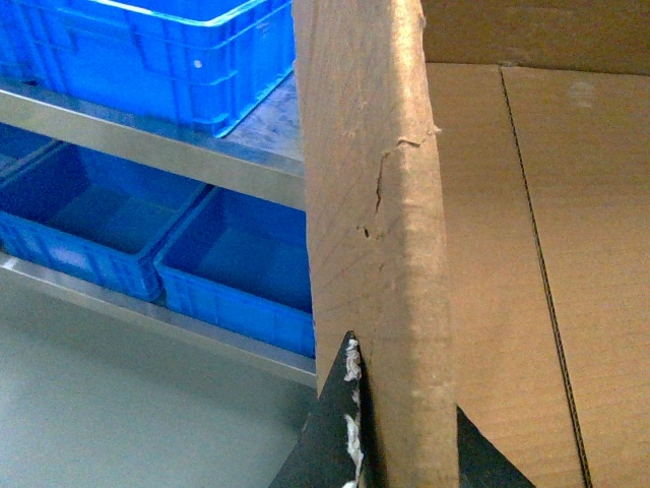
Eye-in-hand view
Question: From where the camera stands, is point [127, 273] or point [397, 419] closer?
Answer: point [397, 419]

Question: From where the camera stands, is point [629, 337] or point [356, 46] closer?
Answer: point [356, 46]

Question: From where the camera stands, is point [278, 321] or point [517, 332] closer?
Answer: point [517, 332]

